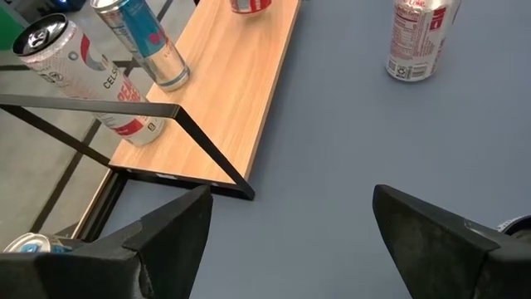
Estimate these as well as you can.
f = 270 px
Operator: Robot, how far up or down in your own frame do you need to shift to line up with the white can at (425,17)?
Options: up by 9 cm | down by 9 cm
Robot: up by 9 cm
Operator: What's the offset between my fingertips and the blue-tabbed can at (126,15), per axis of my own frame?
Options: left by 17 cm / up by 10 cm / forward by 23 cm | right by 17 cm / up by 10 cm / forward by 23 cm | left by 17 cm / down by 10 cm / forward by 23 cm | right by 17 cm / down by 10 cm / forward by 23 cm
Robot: left by 17 cm / up by 10 cm / forward by 23 cm
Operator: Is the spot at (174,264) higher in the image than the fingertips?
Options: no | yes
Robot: no
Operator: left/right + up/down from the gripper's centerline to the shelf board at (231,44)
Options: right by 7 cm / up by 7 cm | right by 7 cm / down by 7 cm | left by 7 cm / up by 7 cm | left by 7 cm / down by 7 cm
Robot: left by 7 cm / up by 7 cm
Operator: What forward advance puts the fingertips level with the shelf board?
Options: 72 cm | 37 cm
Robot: 37 cm
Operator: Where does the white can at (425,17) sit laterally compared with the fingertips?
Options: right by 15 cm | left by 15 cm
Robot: right by 15 cm
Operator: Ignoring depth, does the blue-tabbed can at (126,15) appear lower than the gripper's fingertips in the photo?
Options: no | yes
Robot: no
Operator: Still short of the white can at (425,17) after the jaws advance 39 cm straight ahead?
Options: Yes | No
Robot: No
